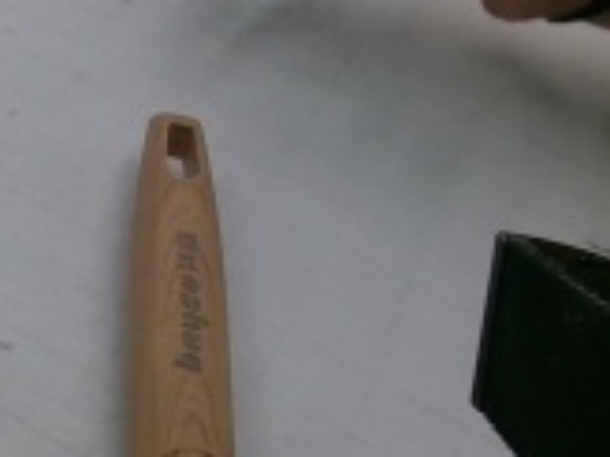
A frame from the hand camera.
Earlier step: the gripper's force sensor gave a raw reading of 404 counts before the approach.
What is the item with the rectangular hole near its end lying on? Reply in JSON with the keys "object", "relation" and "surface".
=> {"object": "wooden handle", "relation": "on", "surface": "pale grey surface"}
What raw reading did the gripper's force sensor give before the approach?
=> The force sensor gave a raw reading of 404 counts before the approach.
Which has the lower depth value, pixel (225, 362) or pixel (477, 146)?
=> pixel (225, 362)
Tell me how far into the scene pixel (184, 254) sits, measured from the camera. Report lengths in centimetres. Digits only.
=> 19.2
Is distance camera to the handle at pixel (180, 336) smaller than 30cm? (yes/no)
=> Yes.
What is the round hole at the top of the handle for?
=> The hole isn't round but roughly rectangular, and it is probably for hanging the utensil up.
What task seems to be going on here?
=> The gripper may be about to pick up a utensil, though the photo doesn't show for certain what the task is.
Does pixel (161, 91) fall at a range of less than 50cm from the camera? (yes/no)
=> Yes.
